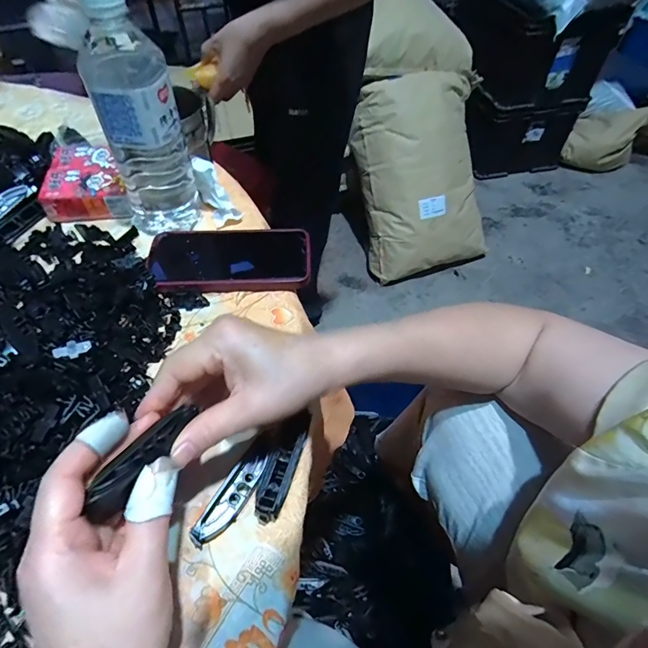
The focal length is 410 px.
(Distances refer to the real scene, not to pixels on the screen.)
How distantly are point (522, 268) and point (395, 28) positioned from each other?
957 millimetres

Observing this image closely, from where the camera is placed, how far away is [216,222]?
45.7 cm

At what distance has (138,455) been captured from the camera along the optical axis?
21.8 centimetres

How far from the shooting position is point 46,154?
48.2cm

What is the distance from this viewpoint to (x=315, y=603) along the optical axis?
0.793 m

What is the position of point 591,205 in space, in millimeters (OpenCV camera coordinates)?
(1167, -518, 1776)

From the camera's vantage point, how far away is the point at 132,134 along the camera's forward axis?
0.352 metres

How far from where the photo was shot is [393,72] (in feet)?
3.983

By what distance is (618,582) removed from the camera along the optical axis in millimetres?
230

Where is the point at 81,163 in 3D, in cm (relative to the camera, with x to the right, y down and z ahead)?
(-27.7, -18.2, 46.4)

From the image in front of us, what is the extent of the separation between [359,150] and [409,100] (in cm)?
22.4

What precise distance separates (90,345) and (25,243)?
0.625ft

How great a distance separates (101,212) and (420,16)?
1239mm

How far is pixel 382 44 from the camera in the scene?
1296 millimetres

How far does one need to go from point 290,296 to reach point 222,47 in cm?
40.9

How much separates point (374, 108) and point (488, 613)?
135.8 cm

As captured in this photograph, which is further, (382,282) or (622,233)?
(622,233)

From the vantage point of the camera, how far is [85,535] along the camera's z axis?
0.185 meters

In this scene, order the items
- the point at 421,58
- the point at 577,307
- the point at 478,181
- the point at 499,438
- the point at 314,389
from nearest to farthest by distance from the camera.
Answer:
1. the point at 314,389
2. the point at 499,438
3. the point at 421,58
4. the point at 577,307
5. the point at 478,181

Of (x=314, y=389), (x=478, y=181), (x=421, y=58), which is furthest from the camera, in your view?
(x=478, y=181)

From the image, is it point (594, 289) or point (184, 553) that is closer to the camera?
point (184, 553)

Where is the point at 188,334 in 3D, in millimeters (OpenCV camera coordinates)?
(-121, 9, 363)

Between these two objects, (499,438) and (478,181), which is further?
(478,181)
